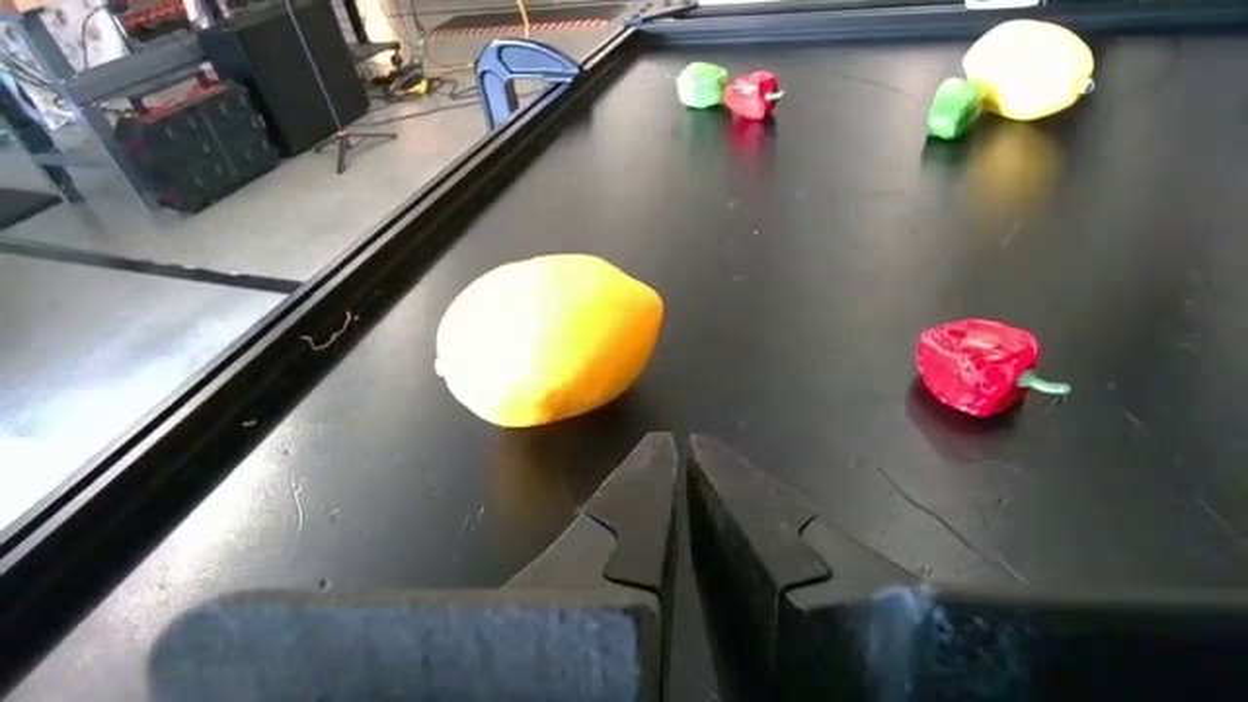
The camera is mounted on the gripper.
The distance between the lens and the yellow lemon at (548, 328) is 20 cm.
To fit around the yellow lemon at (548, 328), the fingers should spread 5 cm.
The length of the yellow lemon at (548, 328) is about 8 cm.
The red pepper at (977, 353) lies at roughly 20 cm from the camera.
